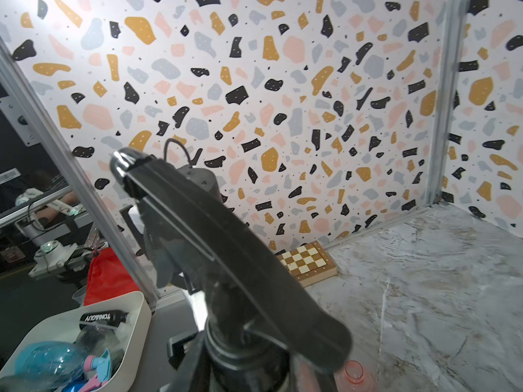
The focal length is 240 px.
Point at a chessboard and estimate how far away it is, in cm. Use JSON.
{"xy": [308, 263], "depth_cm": 68.6}
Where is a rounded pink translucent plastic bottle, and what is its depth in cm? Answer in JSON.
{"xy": [355, 381], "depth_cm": 35.1}
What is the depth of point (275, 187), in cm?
72.2
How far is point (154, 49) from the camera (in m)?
0.53
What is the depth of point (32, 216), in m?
0.64
